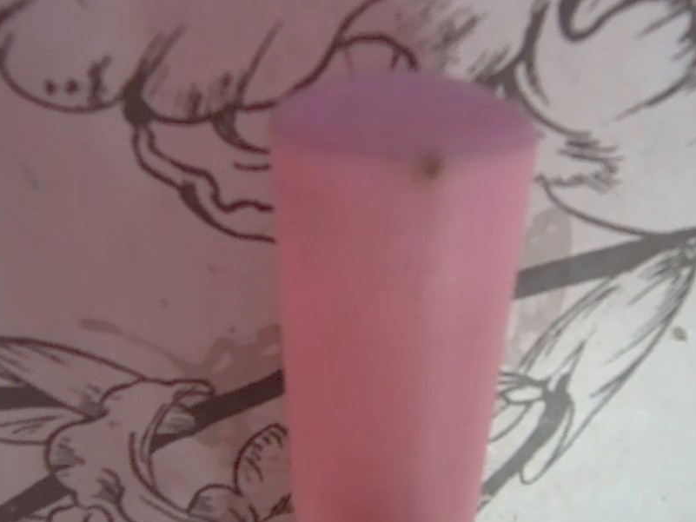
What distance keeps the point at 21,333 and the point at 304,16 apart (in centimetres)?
5.2

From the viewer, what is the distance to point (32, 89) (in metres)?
0.068

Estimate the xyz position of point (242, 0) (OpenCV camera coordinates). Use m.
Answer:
(-0.011, -0.026, 0.065)

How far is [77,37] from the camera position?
0.066 metres

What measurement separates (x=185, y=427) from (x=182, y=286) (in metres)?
0.021

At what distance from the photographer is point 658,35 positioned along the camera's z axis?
0.224 ft

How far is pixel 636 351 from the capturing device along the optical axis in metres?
0.083

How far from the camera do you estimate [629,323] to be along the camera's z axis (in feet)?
0.267

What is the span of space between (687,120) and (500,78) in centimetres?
2.5

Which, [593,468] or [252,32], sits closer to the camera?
[252,32]

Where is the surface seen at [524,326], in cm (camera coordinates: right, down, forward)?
(2.5, 0.9, 8.1)

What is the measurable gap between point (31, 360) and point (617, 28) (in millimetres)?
83

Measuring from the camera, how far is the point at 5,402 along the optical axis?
0.081 m

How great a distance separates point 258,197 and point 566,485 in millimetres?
65

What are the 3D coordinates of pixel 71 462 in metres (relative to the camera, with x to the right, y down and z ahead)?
(-0.039, 0.027, 0.085)

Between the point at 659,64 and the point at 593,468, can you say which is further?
the point at 593,468

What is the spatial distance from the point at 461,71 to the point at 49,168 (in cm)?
4.9

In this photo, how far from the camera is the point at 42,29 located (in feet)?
0.215

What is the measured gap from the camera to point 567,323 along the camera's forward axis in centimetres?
8.1

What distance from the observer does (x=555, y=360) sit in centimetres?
8.3
